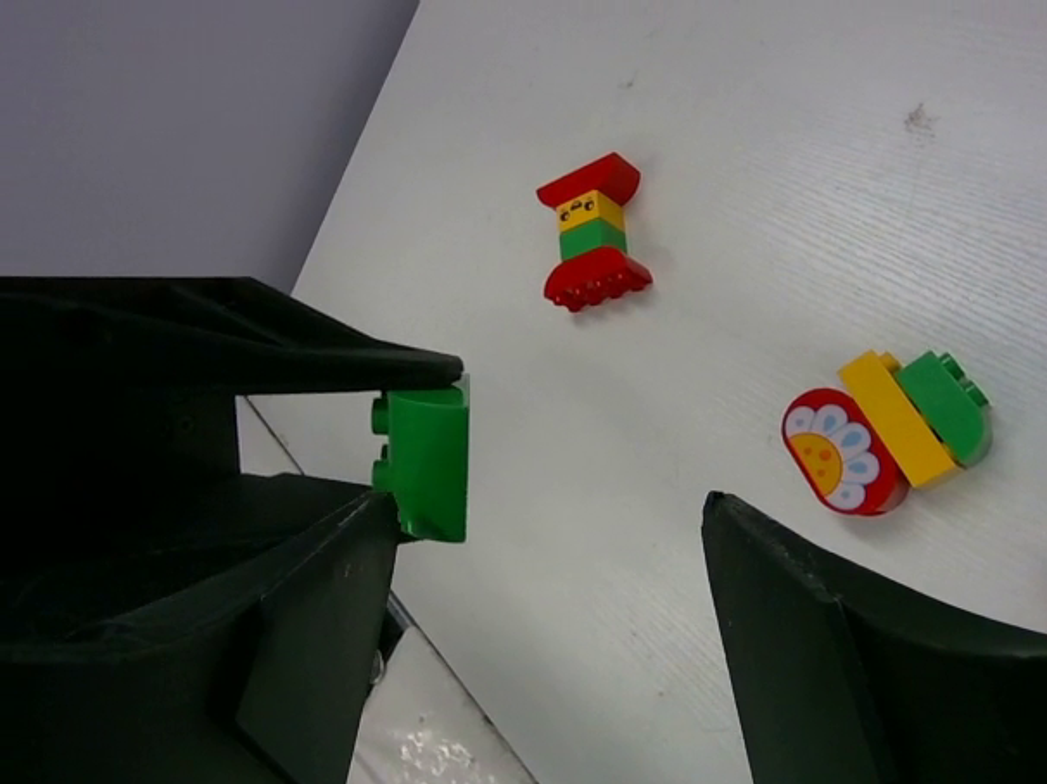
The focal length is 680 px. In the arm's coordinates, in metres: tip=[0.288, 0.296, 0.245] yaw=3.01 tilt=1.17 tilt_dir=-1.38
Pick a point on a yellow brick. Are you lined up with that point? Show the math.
Yellow brick: pixel (923, 458)
Where the gripper would land if lowered vertically: (847, 532)
Gap right in the picture ≈ 0.041 m
Gap up in the picture ≈ 0.030 m
Picture right, in the arm's axes = (cos(yaw), sin(yaw)) = (cos(3.01), sin(3.01)) = (-0.991, 0.131)
Picture up, in the arm's axes = (-sin(yaw), cos(yaw)) = (-0.131, -0.991)
Move = gap right * picture right + gap up * picture up = 0.041 * (-0.991, 0.131) + 0.030 * (-0.131, -0.991) = (-0.045, -0.024) m
Target = tip + move = (0.288, 0.296) + (-0.045, -0.024) = (0.243, 0.272) m
Length of the move = sqrt((-0.045)^2 + (-0.024)^2) = 0.051 m
Lined up (within 0.02 m)? 0.051 >= 0.02, so no
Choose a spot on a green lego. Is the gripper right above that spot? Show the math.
Green lego: pixel (420, 467)
Where the gripper would land if lowered vertically: (847, 532)
Gap right in the picture ≈ -0.022 m
Gap up in the picture ≈ 0.009 m
Picture right, in the arm's axes = (cos(yaw), sin(yaw)) = (cos(3.01), sin(3.01)) = (-0.991, 0.131)
Picture up, in the arm's axes = (-sin(yaw), cos(yaw)) = (-0.131, -0.991)
Move = gap right * picture right + gap up * picture up = -0.022 * (-0.991, 0.131) + 0.009 * (-0.131, -0.991) = (0.021, -0.012) m
Target = tip + move = (0.288, 0.296) + (0.021, -0.012) = (0.309, 0.284) m
Length of the move = sqrt(0.021^2 + (-0.012)^2) = 0.024 m
Lined up (within 0.02 m)? 0.024 >= 0.02, so no
